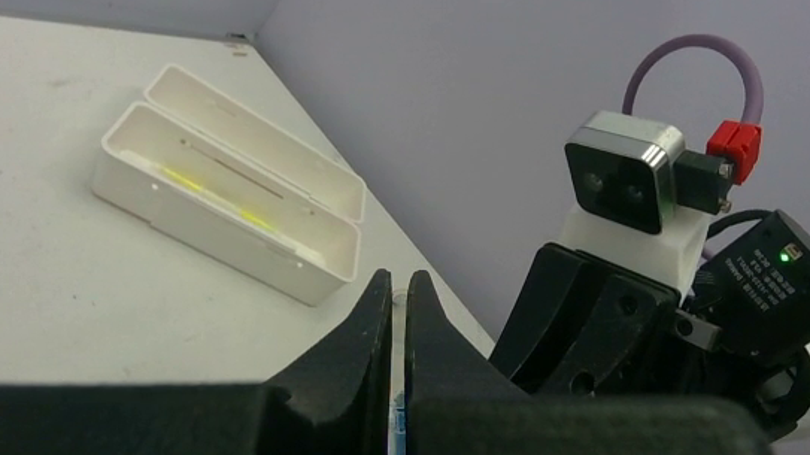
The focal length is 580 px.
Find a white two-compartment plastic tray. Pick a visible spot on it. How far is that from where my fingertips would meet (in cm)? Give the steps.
Where the fingertips would meet: at (397, 314), depth ~ 14.8 cm
White two-compartment plastic tray: at (200, 167), depth ~ 61.9 cm
Ahead = object depth - fingertip depth = 61.9 - 14.8 = 47.1 cm
Right of the fingertips ~ -23.7 cm
Down from the fingertips ~ -7.8 cm
Distance = sqrt(ahead**2 + right**2 + down**2) = sqrt(47.1**2 + (-23.7)**2 + (-7.8)**2) = 53.3 cm
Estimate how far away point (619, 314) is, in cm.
21.9
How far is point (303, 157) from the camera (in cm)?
72.7
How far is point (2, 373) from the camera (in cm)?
39.3
